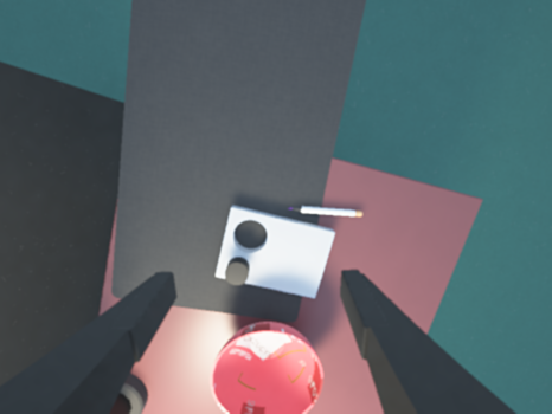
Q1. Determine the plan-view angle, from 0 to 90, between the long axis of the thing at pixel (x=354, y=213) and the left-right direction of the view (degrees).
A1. 5 deg.

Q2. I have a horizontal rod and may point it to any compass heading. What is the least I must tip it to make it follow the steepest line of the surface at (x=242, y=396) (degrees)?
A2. 63 deg.

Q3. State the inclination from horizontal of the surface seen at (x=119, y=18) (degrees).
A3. 0 deg.

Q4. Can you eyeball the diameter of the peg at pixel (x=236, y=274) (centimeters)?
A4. 3.3 centimetres.

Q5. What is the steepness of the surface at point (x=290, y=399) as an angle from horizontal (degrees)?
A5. 65 deg.

